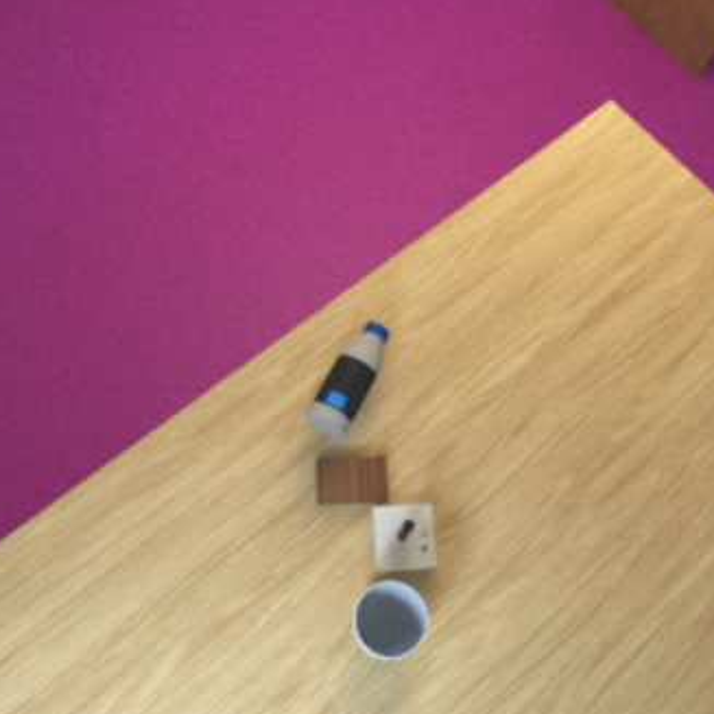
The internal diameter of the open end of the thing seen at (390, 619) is 6.7 cm.
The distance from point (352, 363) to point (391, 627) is 27.9 cm.
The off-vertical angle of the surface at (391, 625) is 88 degrees.
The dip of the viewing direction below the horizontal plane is 67 degrees.
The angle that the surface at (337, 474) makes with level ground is 0 degrees.
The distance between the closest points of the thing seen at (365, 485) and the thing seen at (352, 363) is 2.1 cm.
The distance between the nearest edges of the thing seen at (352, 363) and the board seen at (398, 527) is 8.1 cm.
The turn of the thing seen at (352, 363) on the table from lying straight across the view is 63 degrees.
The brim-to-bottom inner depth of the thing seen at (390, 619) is 7.8 cm.
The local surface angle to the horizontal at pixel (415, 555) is 3 degrees.
